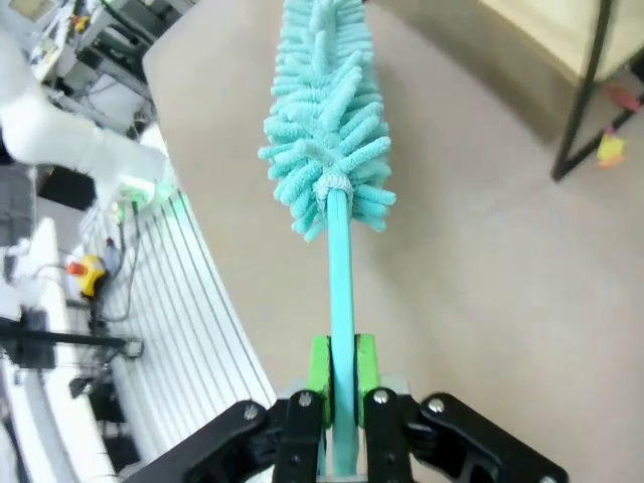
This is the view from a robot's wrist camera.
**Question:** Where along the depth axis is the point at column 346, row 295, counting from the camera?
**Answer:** About 13.9 cm

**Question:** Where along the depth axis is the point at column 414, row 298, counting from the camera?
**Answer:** About 35.8 cm

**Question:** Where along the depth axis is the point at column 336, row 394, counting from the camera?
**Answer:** About 12.2 cm

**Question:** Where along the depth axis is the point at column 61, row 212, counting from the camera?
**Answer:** About 203.8 cm

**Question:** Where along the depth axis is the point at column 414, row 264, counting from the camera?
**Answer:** About 36.4 cm

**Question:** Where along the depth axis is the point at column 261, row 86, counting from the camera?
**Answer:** About 54.8 cm

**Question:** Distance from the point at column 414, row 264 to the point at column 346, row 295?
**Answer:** About 24.3 cm

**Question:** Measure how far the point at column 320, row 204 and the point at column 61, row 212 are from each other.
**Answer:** About 251.3 cm

